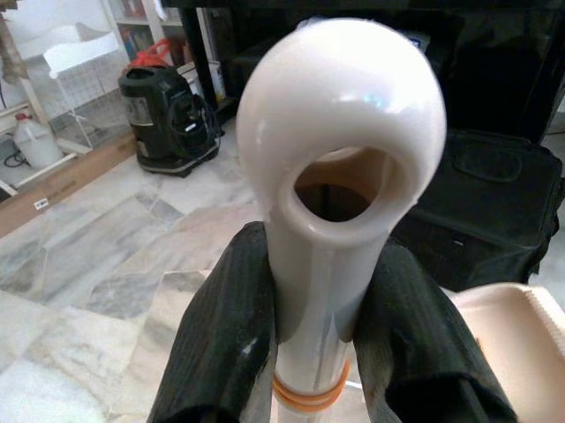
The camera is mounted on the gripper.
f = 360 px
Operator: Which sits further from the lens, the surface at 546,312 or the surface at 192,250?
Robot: The surface at 192,250
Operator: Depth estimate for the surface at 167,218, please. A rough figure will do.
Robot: About 1270 mm
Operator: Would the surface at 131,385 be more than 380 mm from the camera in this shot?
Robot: Yep
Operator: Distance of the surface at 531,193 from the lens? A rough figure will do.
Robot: About 930 mm
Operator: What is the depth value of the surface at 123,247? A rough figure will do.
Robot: About 1172 mm
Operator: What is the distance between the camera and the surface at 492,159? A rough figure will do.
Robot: About 1056 mm
